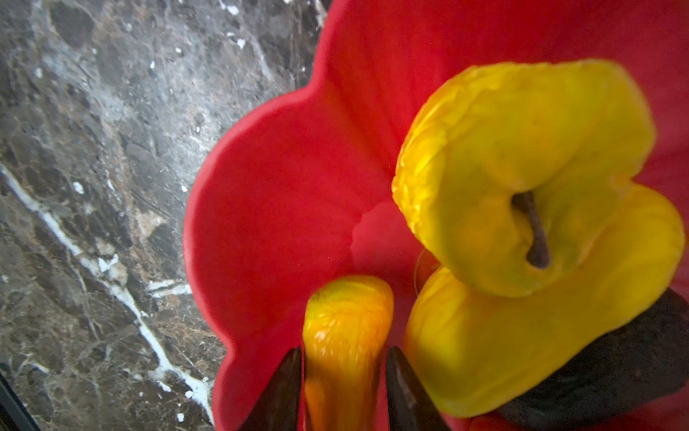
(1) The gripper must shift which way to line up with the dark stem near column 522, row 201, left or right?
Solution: Right
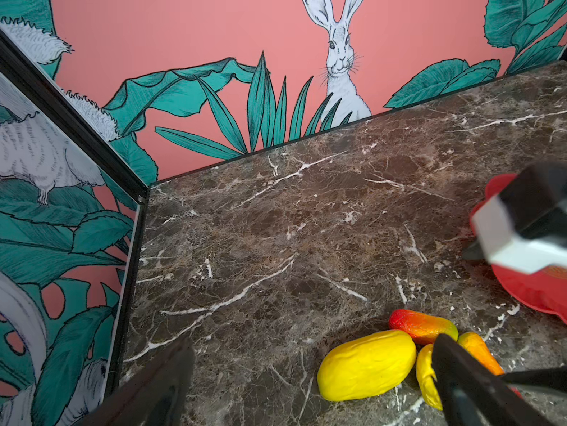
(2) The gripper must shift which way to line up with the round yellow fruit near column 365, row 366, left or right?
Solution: Right
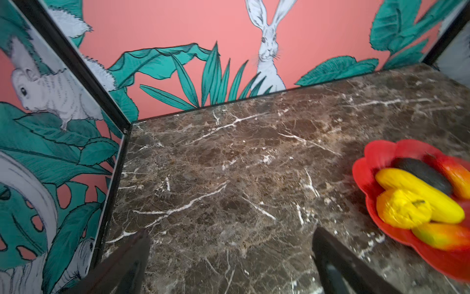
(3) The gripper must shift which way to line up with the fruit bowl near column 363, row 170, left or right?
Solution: Right
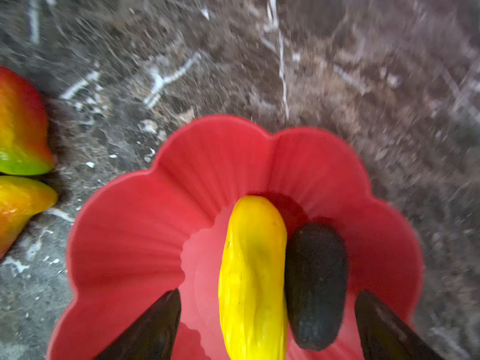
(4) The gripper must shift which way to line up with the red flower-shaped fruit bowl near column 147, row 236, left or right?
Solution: Left
